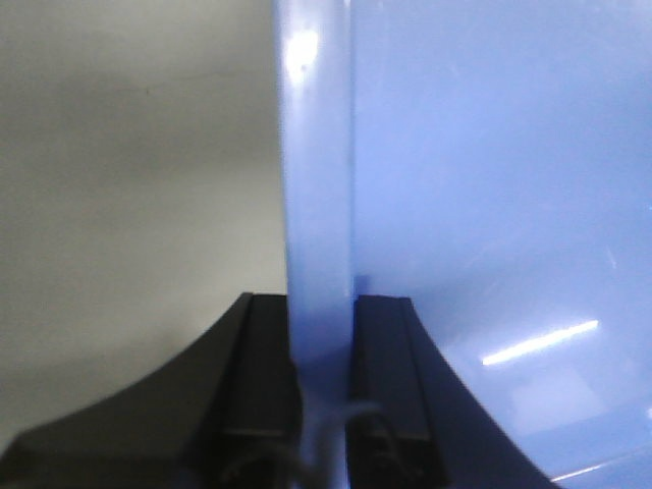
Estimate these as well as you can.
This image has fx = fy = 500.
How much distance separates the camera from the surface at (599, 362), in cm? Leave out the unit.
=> 17.2
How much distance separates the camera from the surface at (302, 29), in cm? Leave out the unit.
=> 7.8
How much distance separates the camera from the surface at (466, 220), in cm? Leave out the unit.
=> 14.7
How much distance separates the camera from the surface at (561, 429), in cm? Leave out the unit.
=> 18.2
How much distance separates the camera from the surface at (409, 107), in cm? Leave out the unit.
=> 13.5
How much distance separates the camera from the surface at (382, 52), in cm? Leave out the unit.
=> 12.8
